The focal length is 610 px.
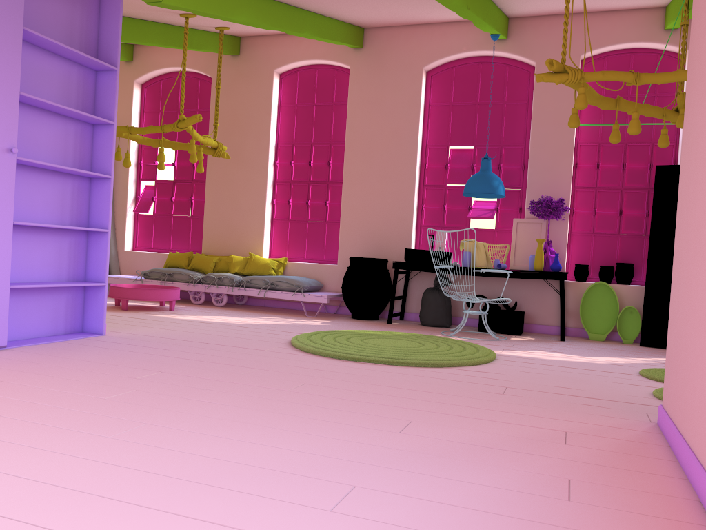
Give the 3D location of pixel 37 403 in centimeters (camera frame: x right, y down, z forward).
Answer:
(-158, 66, 307)

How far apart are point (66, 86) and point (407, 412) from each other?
13.0 ft

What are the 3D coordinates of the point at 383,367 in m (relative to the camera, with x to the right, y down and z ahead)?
(0.24, 0.73, 4.71)

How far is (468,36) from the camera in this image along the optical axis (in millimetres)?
8285

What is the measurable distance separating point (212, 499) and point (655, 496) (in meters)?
1.64

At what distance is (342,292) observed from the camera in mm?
8338

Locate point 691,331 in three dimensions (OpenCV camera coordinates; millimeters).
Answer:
(1529, 268, 2759)

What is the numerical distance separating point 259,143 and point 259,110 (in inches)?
19.5

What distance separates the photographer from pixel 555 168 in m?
7.91

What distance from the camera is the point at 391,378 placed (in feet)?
14.1

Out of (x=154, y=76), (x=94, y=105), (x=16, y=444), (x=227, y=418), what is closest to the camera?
(x=16, y=444)

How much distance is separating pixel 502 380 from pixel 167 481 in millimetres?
2907

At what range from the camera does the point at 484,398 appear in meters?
3.84

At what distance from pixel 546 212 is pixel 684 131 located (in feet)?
13.7

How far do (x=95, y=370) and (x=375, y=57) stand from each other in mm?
6367

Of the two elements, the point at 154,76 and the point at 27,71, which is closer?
the point at 27,71

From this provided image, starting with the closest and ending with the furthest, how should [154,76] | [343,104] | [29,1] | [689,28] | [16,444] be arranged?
[16,444] < [29,1] < [689,28] < [343,104] < [154,76]

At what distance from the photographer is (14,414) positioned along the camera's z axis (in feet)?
9.35

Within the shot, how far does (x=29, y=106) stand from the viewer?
4.79m

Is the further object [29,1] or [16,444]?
[29,1]

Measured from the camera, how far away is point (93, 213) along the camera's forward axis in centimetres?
543

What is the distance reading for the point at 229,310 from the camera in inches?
331

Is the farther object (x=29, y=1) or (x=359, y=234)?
(x=359, y=234)
